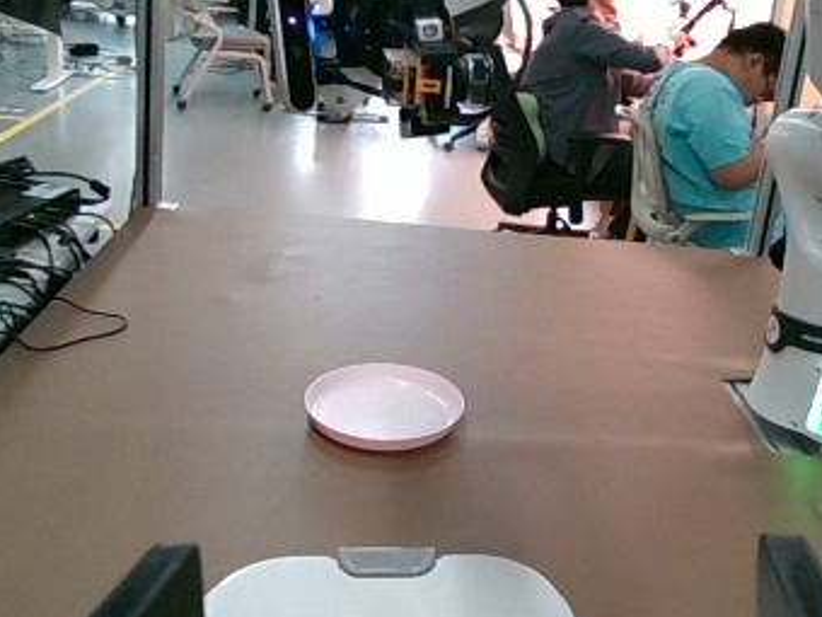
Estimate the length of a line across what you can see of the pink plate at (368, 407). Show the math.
Real span ≈ 17.7 cm
Edge pixels: (308, 407), (462, 407)
Span in pixels = 462 - 308 = 154 px
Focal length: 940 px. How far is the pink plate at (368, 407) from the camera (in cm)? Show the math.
Depth = focal length × real span / span in pixels = 940 × 17.7 / 154 = 108.0 cm
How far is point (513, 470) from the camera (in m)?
1.024
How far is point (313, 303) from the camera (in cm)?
138.2
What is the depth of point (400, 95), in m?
0.818
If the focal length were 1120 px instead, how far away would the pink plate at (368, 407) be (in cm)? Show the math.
Depth = focal length × real span / span in pixels = 1120 × 17.7 / 154 = 128.7 cm
